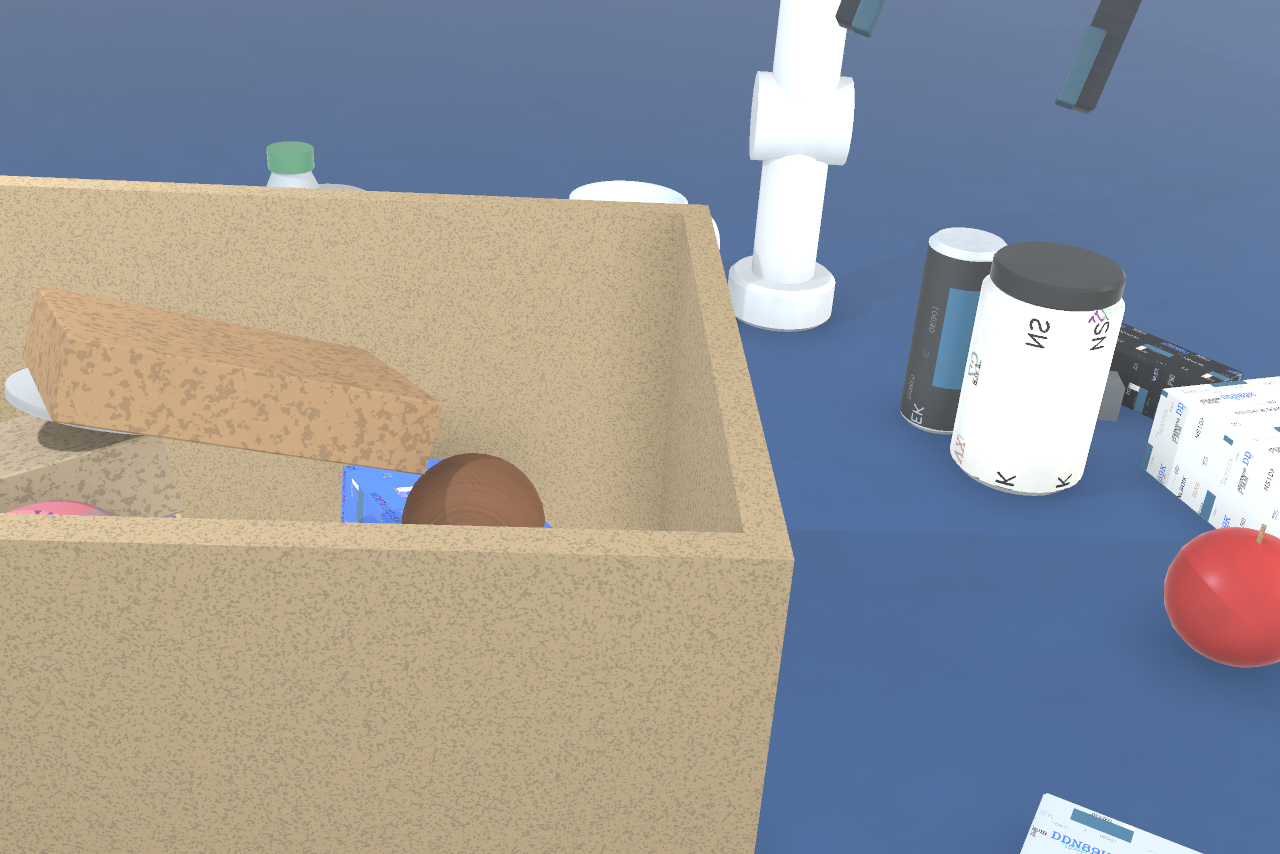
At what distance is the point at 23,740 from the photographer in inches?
15.91

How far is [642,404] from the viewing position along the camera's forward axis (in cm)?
68.1

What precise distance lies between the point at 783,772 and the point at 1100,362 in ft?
1.14

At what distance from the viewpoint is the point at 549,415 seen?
0.68 meters

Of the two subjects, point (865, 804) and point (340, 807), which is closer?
point (340, 807)

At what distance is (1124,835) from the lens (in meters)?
0.56

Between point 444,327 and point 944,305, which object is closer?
point 444,327

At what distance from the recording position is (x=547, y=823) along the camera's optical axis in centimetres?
42.9

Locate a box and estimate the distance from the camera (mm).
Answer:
(223,384), 473 mm

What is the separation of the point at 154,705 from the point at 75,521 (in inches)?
2.45

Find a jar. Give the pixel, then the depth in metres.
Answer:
(1037, 367), 0.802 metres

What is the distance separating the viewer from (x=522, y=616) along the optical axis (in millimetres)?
389

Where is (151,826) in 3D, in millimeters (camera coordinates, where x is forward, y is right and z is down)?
(423, -156, 127)

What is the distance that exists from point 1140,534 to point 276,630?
0.60 m

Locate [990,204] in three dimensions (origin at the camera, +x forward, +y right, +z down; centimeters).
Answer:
(135.1, 35.6, -22.6)

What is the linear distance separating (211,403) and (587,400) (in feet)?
0.79

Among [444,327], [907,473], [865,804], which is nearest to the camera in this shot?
[865,804]

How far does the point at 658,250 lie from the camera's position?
641 millimetres

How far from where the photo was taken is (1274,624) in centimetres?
66.8
